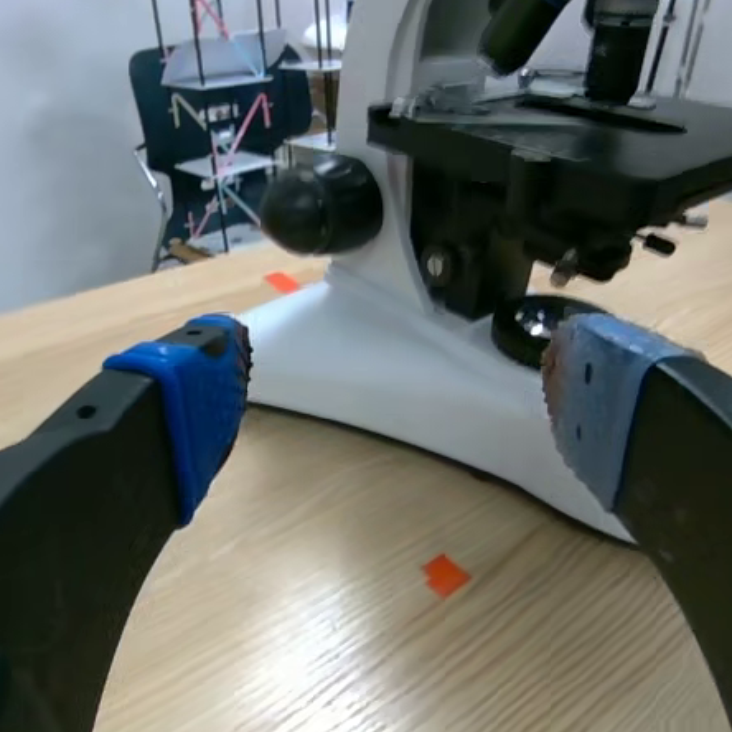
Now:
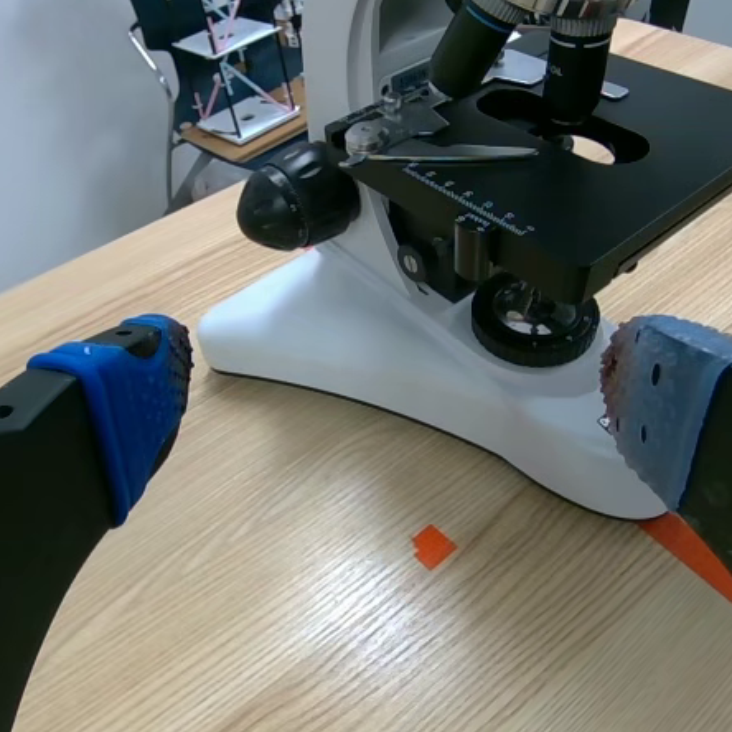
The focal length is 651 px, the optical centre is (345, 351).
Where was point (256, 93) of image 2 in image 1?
[248, 218]
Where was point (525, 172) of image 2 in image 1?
[570, 135]
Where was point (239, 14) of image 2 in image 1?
[240, 147]
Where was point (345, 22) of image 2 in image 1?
[393, 18]
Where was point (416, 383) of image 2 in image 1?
[430, 397]
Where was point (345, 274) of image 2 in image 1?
[357, 298]
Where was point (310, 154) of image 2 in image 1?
[339, 159]
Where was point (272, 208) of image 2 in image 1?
[298, 203]
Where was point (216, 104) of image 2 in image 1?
[208, 226]
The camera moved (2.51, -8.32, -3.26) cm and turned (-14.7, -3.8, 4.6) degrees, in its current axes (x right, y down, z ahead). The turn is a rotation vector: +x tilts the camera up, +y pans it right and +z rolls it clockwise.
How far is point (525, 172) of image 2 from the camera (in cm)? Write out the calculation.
Match in image 1: (570, 135)
Lens distortion: small
Without the rotation = (570, 135) rotated by (14.7, 3.8, -4.6) degrees = (626, -106)
Disparity in y = -106 - 172 = -278 px
Pixels from centre = -106 - 351 = -457 px
Depth = (focal length * move down - pixels from centre * move ahead) / disparity = (651 * (-8.32) - (-457) * (-3.26)) / (-278) = (-5416.32 - 1489.82) / (-278) = -6906.14 / (-278) = 24.8 cm
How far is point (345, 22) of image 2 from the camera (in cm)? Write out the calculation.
Match in image 1: (393, 18)
Lens distortion: small
Without the rotation = (393, 18) rotated by (14.7, 3.8, -4.6) degrees = (411, -240)
Disparity in y = -240 - 22 = -262 px
Pixels from centre = -240 - 351 = -591 px
Depth = (focal length * move down - pixels from centre * move ahead) / disparity = (651 * (-8.32) - (-591) * (-3.26)) / (-262) = (-5416.32 - 1926.66) / (-262) = -7342.98 / (-262) = 28.0 cm
